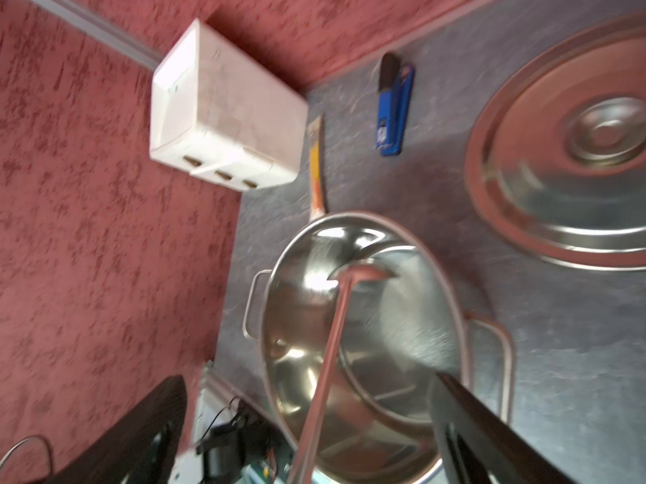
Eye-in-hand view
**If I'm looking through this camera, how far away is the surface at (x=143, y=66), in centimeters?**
Approximately 63.6 centimeters

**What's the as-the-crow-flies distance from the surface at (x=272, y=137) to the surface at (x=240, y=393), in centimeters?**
Approximately 57.1 centimeters

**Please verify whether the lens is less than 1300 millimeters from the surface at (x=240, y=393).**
Yep

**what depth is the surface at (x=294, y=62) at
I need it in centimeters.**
Approximately 62.7 centimeters

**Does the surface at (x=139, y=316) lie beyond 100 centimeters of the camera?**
Nope

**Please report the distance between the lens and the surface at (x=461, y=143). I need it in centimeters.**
Approximately 41.2 centimeters

